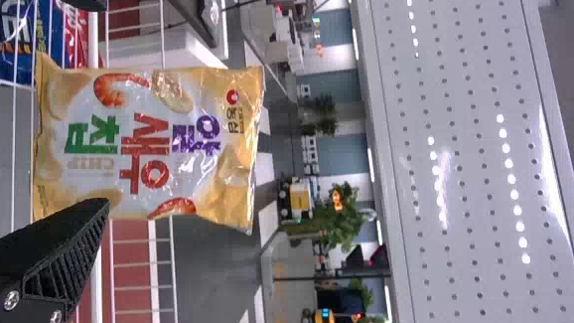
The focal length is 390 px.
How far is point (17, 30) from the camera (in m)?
0.453
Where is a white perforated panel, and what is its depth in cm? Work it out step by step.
Pixel: (455, 116)
Opposite edges: (368, 118), (555, 90)
Size in the image = √((555 - 368)² + (118 - 90)²) = 189 px
Physical size ≈ 19.2 cm
Distance from the camera = focal length × physical size / size in the image = 390 × 19.2 / 189 = 39.6 cm
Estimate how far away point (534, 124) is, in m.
0.396
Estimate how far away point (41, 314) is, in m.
0.105
